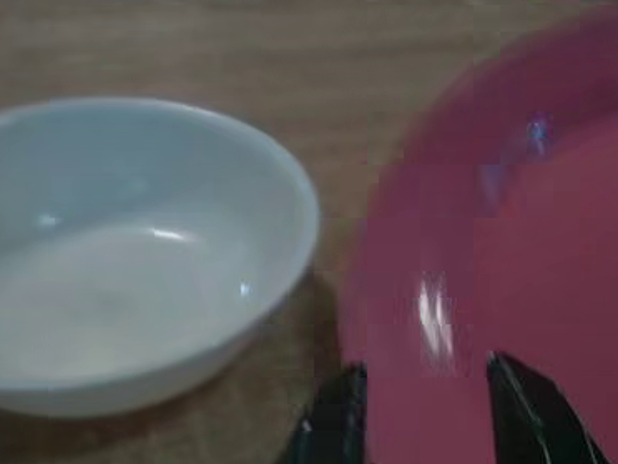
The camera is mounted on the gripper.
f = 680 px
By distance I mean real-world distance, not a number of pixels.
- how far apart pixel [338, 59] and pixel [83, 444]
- 0.303 metres
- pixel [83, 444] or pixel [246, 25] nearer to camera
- pixel [83, 444]
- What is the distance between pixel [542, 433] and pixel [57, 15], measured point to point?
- 0.461 metres
